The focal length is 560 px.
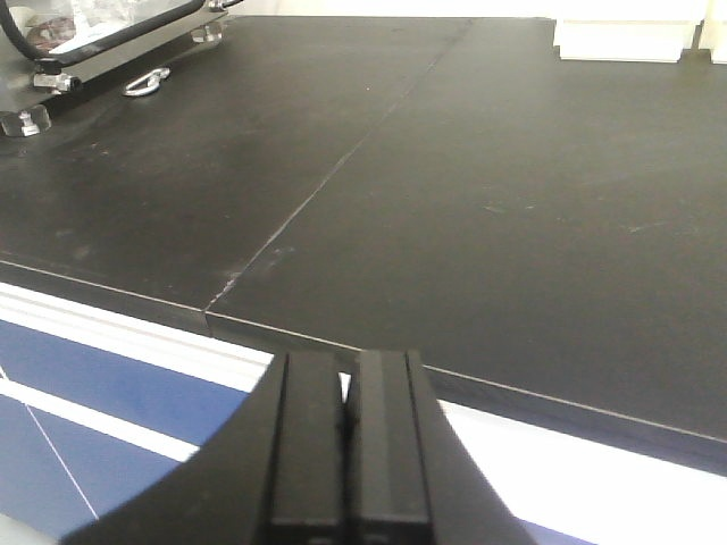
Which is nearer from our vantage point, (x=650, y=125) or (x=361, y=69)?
(x=650, y=125)

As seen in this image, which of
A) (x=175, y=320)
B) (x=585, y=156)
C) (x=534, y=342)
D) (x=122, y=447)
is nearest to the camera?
(x=534, y=342)

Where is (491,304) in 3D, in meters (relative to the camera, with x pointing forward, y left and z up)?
(0.332, -0.083, -0.034)

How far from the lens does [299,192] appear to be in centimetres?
47.6

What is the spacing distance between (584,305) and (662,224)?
4.24 inches

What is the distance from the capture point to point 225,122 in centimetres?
63.0

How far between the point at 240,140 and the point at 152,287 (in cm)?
24.2

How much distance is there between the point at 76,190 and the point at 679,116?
56.2 cm

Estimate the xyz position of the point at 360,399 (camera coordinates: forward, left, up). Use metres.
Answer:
(0.094, -0.002, -0.025)

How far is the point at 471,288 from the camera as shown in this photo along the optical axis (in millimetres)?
346

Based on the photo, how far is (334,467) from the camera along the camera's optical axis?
0.079 metres

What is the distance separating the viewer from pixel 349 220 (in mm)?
427

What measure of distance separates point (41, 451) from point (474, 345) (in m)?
0.663

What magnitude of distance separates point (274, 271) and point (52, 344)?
10.84 inches

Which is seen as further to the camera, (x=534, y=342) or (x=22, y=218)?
(x=22, y=218)

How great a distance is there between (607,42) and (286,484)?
2.346 feet

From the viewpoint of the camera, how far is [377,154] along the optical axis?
51.9cm

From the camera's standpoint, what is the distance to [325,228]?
42.1 centimetres

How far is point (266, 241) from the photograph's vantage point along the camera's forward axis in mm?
419

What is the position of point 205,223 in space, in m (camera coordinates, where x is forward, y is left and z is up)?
(0.451, 0.117, 0.019)

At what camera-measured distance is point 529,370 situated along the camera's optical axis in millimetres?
289

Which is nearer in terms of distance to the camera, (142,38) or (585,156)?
(585,156)

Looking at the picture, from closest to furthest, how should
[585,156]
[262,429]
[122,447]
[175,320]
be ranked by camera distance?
[262,429] → [175,320] → [585,156] → [122,447]
